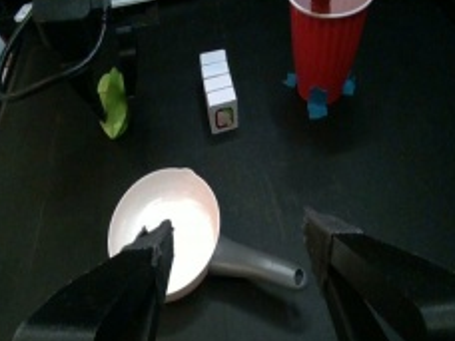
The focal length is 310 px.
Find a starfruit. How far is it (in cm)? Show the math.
Pixel: (112, 98)
Edges: (102, 104), (126, 101)
Span in the image = √((126 − 102)² + (104 − 101)²) = 24 px
Real span ≈ 3.4 cm
Distance from the camera = focal length × real span / span in the image = 310 × 3.4 / 24 = 43.9 cm
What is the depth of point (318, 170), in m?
0.388
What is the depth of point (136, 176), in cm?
42.0
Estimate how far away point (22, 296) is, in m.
0.352
